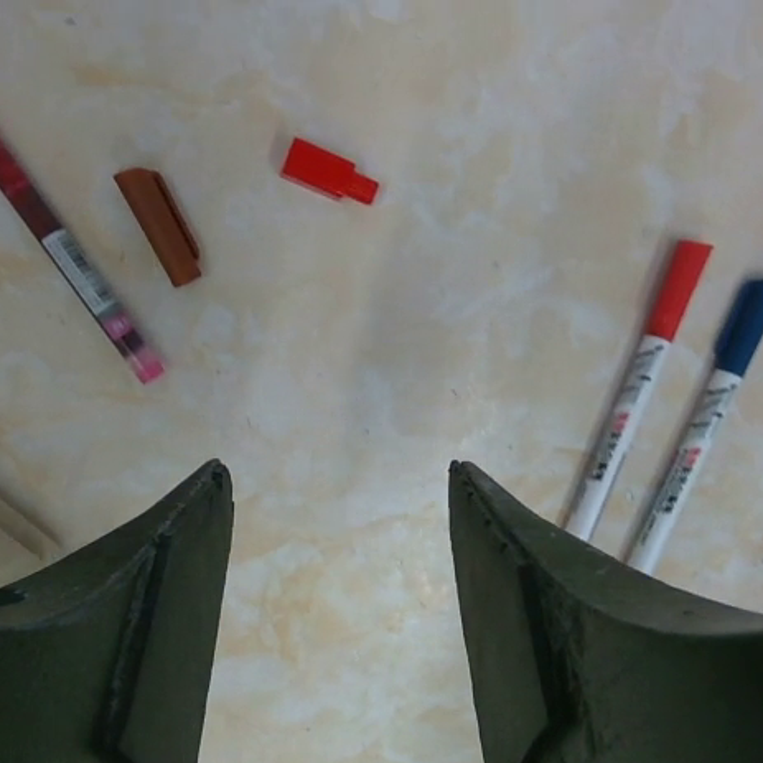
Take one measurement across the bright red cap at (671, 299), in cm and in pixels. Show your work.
True size ≈ 3.8 cm
Endpoints: (656, 336), (696, 243)
Size in the image = √((696 − 656)² + (336 − 243)²) = 101 px
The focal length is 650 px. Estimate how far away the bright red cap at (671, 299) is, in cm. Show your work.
Depth = focal length × true size ÷ size in the image = 650 × 3.8 ÷ 101 = 24.5 cm
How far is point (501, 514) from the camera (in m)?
0.11
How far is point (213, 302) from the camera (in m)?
0.23
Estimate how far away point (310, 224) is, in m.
0.23
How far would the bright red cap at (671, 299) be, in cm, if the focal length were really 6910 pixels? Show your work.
Depth = focal length × true size ÷ size in the image = 6910 × 3.8 ÷ 101 = 260.0 cm
